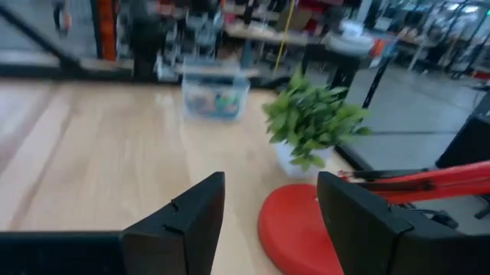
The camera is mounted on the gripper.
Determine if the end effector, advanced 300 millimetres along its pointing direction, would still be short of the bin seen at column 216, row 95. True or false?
true
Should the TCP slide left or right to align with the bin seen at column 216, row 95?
left
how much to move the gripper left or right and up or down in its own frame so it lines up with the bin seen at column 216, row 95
left 74 millimetres, down 39 millimetres
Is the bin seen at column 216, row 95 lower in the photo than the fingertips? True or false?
false
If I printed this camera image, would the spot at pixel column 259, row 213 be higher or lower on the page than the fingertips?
lower
